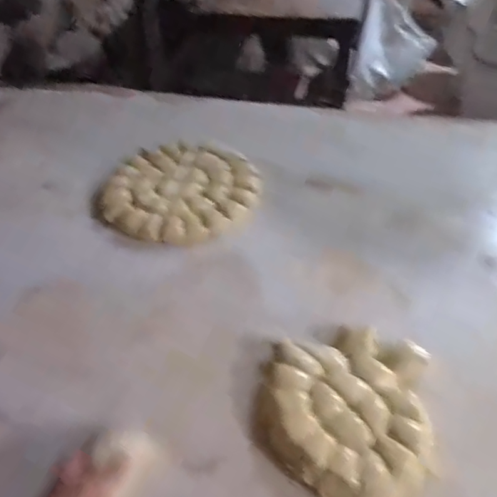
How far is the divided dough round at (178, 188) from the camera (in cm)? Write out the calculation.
Endpoints: (102, 183), (255, 208)
Physical span ≈ 29.7 cm
Span in pixels = sqrt((255 - 102)^2 + (208 - 183)^2) = 155 px
Focal length ≈ 500 px
Depth = focal length * physical span / span in pixels = 500 * 29.7 / 155 = 95.8 cm
